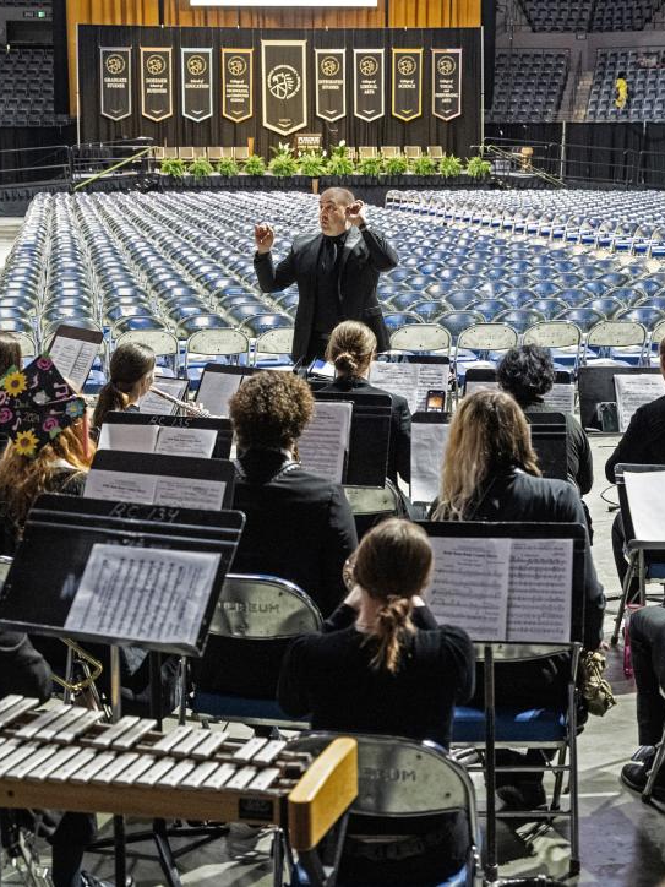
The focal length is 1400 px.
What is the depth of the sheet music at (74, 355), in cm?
705.5
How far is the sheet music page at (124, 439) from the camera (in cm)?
521.9
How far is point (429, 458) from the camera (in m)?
5.688
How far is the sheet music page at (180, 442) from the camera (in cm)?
516.4
